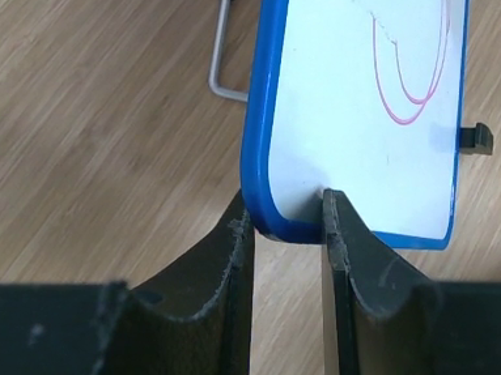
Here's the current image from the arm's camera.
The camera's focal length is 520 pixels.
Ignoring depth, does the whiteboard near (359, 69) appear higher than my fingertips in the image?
yes
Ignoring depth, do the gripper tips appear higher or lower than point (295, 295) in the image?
higher
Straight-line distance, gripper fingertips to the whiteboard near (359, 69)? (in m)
0.050m
